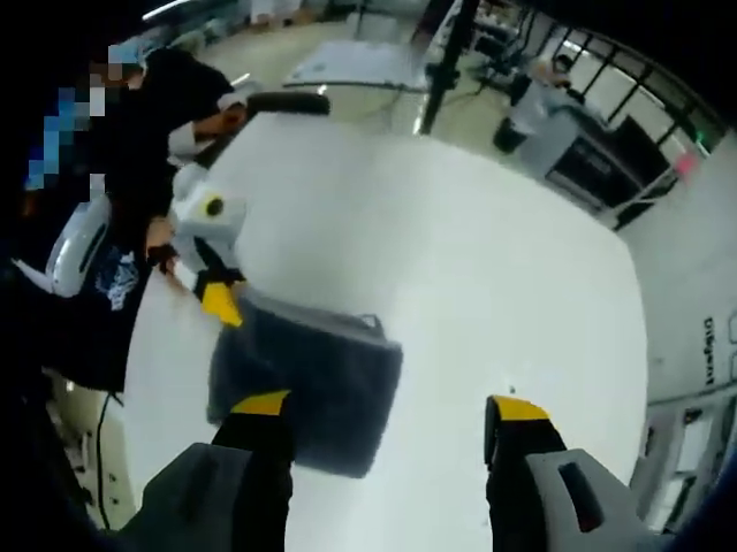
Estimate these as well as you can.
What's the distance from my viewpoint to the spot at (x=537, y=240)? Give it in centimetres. 41.6 centimetres
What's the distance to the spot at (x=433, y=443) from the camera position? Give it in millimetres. 262 millimetres
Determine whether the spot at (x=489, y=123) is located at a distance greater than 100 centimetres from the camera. yes
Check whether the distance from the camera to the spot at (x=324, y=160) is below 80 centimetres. yes
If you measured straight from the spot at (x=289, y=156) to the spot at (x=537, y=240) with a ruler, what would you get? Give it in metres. 0.505 metres
